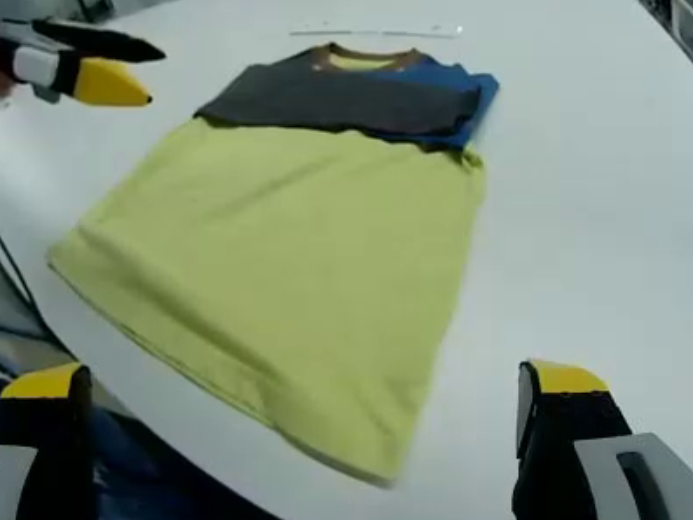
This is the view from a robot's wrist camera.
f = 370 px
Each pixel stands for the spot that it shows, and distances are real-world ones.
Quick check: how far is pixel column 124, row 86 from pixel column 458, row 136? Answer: 25.5 cm
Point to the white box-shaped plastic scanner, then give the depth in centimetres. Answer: white box-shaped plastic scanner not visible
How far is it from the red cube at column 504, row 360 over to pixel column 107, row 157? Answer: red cube not found
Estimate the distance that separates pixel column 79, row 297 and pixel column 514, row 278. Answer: 34.4 cm
